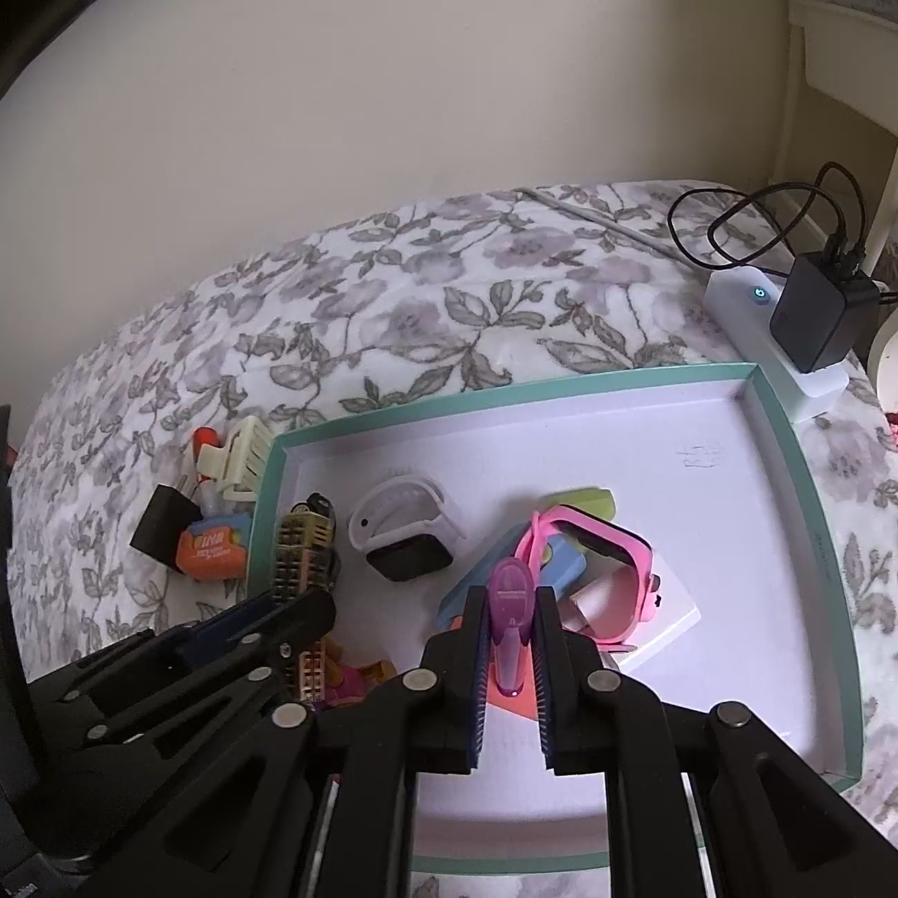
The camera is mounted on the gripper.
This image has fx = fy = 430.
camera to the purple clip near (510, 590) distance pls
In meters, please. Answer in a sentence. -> The purple clip near (510, 590) has a depth from the camera of 0.109 m.
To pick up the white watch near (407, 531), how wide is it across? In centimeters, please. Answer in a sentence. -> In reality, the white watch near (407, 531) is 4.8 cm wide.
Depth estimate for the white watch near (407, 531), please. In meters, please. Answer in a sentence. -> The white watch near (407, 531) is at a depth of 0.185 m.
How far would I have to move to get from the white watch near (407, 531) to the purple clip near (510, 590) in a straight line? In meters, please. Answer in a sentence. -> Taking depth into account, the white watch near (407, 531) and the purple clip near (510, 590) are 0.088 m apart.
